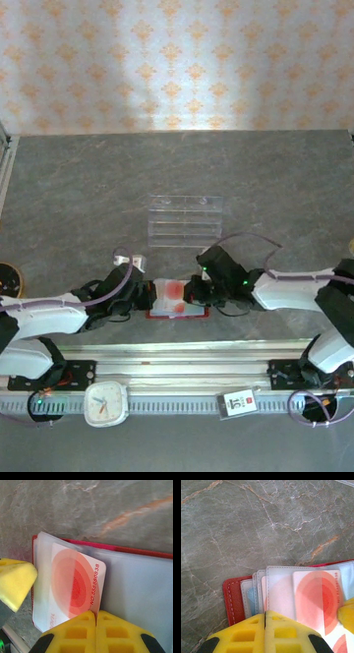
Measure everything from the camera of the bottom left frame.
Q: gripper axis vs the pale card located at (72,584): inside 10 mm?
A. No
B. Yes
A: A
